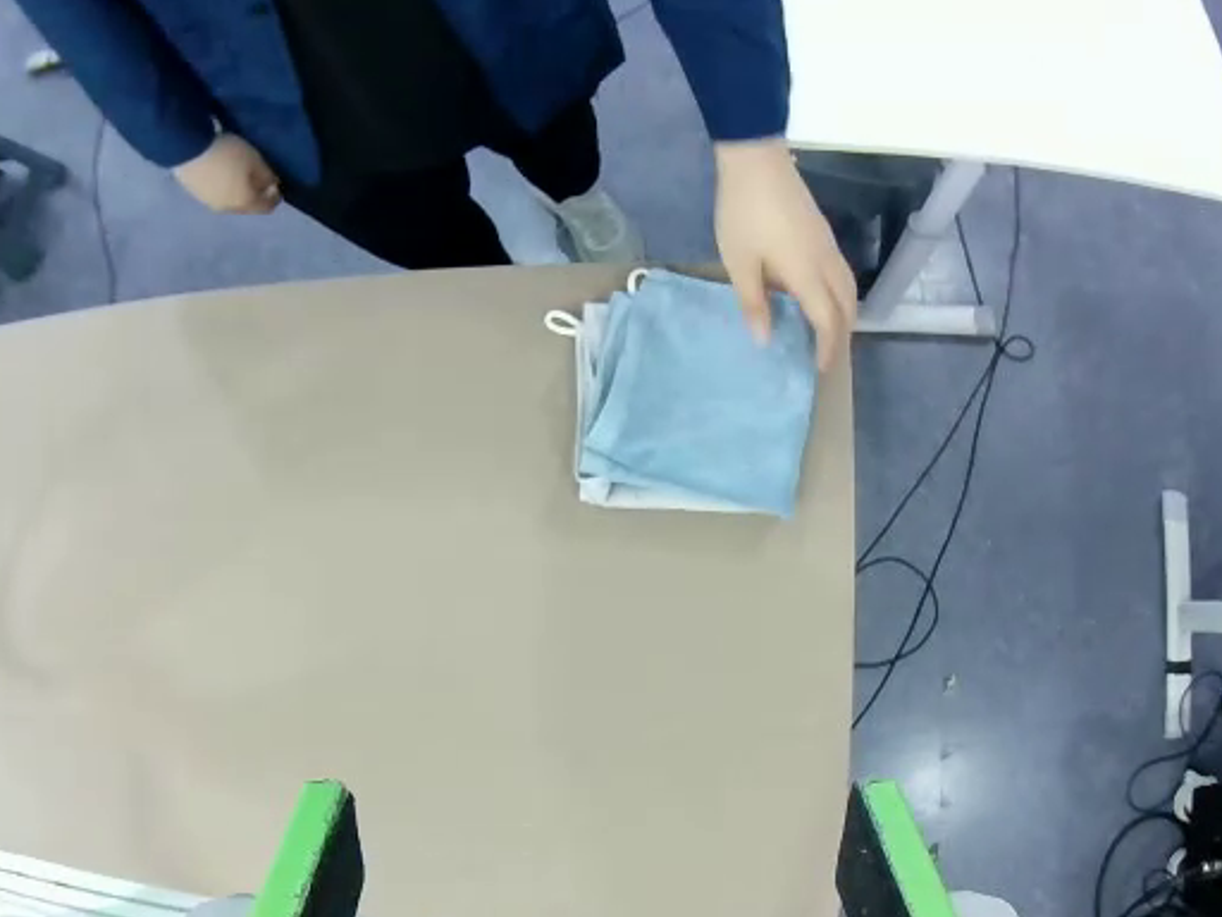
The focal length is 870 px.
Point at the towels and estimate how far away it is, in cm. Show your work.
Location: (695, 411)
Edge pixels: (577, 384), (816, 398)
Apparent size = √((816 - 577)² + (398 - 384)²) = 239 px
Actual size ≈ 20.2 cm
Depth = focal length × actual size / apparent size = 870 × 20.2 / 239 = 73.5 cm
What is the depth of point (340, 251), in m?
1.70
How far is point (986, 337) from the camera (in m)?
1.55
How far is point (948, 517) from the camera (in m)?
1.56
